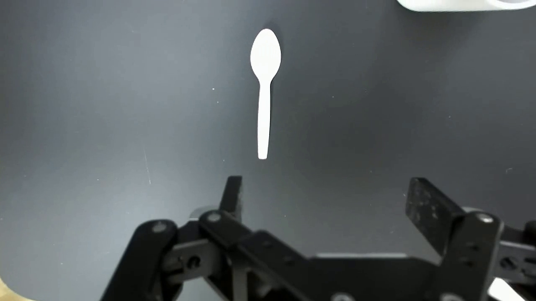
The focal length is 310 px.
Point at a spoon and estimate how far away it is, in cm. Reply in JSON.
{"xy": [264, 89], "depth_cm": 34.0}
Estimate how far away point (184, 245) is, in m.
0.11
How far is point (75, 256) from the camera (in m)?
0.41
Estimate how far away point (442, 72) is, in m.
0.35
